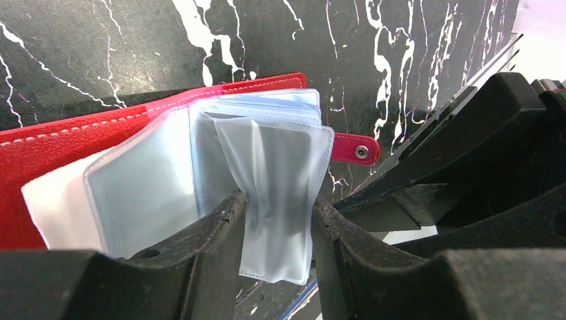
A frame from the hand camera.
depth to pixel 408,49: 27 cm
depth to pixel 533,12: 48 cm
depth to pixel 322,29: 18 cm
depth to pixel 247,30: 15 cm
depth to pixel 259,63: 16 cm
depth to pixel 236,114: 13 cm
